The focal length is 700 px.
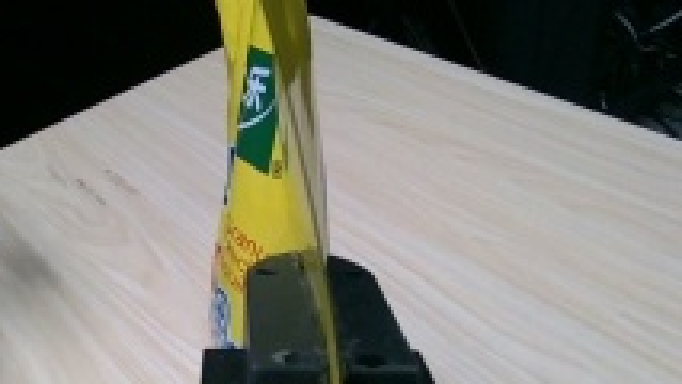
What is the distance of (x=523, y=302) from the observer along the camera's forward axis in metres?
0.423

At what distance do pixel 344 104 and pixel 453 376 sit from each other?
1.013 ft

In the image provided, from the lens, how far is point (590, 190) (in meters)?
0.505

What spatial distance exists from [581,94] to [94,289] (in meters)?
1.316

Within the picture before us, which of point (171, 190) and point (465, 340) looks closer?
point (465, 340)

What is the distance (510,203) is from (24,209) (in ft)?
1.218

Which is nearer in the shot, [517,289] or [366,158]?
[517,289]

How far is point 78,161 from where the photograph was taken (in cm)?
58.7

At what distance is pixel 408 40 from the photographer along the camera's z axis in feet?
5.706

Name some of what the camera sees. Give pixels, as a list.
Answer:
- pouch (270, 113)

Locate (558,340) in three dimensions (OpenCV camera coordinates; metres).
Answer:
(0.118, 0.083, 0.398)

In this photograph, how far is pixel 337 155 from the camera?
563mm

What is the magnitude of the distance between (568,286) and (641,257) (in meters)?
0.053

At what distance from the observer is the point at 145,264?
18.54 inches

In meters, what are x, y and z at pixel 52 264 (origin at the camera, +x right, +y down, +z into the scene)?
(-0.208, 0.051, 0.478)

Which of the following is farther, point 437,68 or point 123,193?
point 437,68

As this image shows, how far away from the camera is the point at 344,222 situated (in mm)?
494

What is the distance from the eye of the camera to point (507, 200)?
0.502 metres
